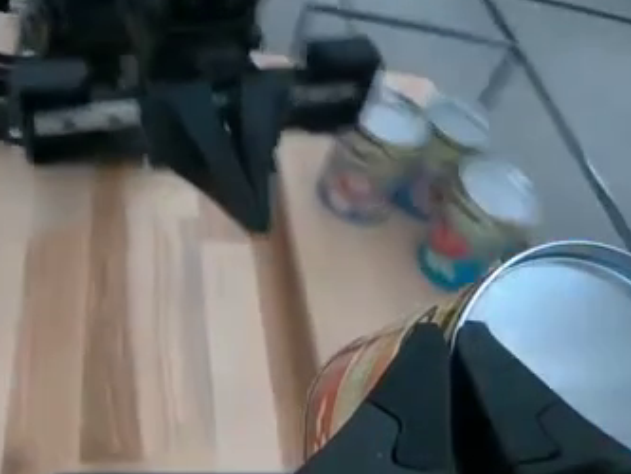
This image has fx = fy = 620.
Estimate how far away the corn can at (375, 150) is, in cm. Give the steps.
Real size ≈ 10.6 cm
Edges: (340, 215), (401, 103)
Apparent size = sqrt((401 - 340)^2 + (215 - 103)^2) = 128 px
Depth = focal length * real size / apparent size = 620 * 10.6 / 128 = 51.3 cm
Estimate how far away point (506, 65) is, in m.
2.676
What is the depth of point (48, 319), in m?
0.437
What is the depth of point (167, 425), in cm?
42.2
